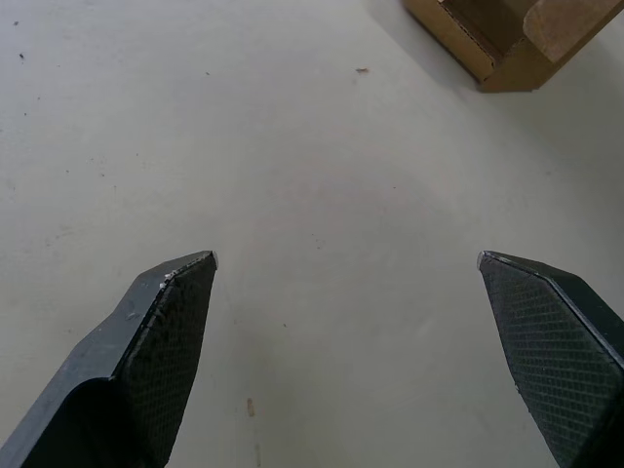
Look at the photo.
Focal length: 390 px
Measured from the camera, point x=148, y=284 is 2.8 inches away.
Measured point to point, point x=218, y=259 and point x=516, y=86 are 6.7 inches apart.
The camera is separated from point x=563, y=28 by 6.2 inches.
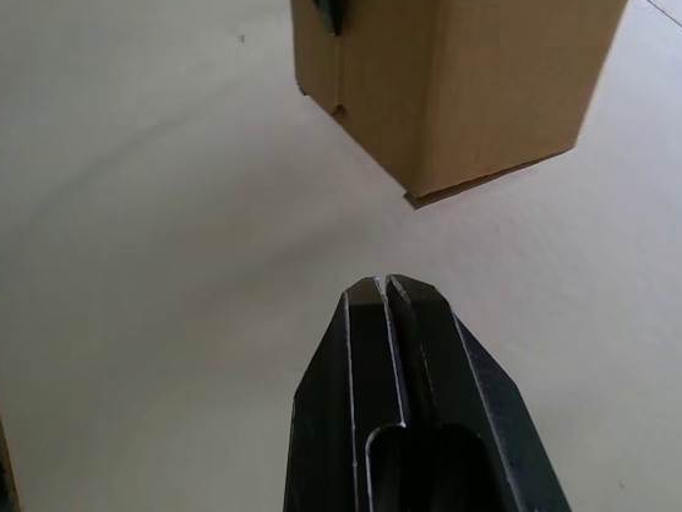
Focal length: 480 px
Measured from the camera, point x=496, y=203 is 8.4 inches away.
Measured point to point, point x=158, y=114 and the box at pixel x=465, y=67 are 6.0 inches apart.
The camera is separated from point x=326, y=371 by 2.6 inches.
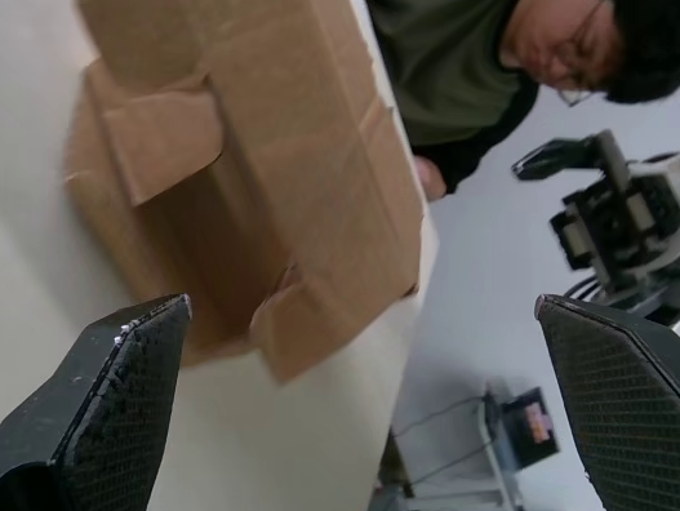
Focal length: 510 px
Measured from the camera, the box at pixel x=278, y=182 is 5.1 inches away.
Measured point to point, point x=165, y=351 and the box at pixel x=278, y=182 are 2.3 inches apart.
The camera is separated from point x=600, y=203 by 11.8 inches.
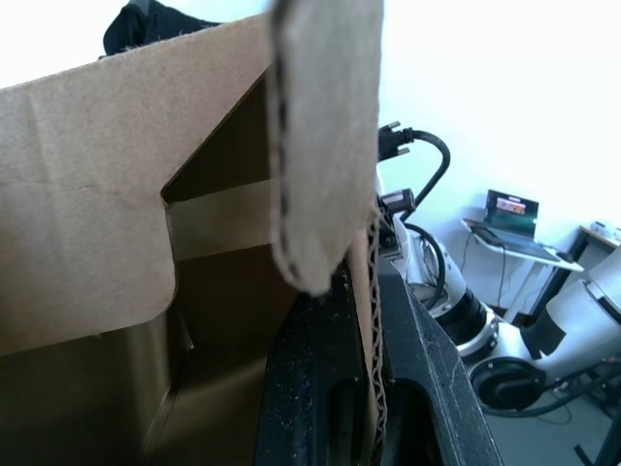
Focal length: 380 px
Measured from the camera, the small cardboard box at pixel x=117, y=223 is 2.4 inches away.
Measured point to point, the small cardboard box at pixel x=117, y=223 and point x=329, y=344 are 1.6 inches apart.
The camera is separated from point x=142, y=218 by 2.4 inches.
